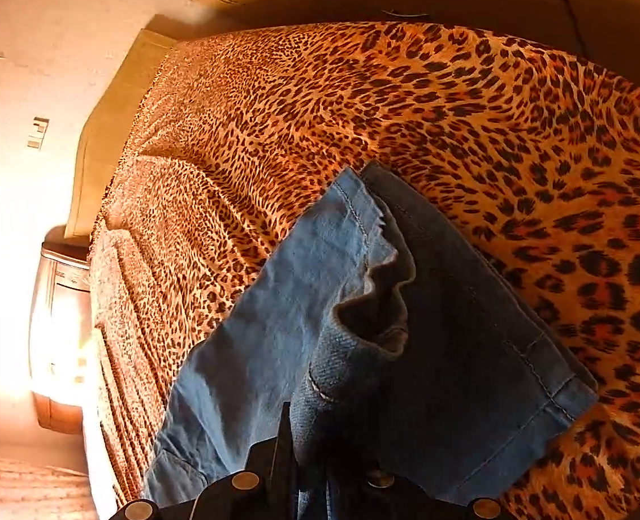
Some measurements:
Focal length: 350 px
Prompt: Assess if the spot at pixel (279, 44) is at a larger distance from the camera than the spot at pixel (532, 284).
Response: yes

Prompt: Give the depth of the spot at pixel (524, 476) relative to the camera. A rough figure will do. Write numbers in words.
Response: fifteen centimetres

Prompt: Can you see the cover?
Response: yes

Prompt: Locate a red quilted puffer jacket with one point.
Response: not in the image

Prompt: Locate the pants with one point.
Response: (463, 362)

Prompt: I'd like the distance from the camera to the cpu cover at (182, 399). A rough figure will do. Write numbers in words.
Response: cpu cover not visible

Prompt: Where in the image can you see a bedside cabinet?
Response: (59, 329)

